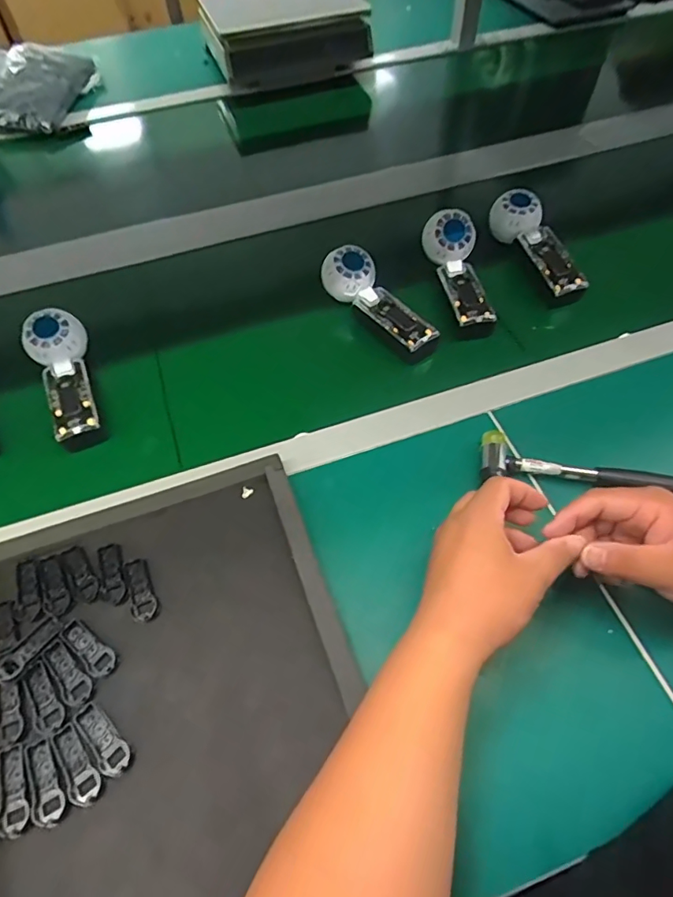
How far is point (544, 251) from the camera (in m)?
0.613
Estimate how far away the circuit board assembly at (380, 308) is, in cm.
59.7
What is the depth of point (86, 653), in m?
0.403
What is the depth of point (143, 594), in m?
0.429
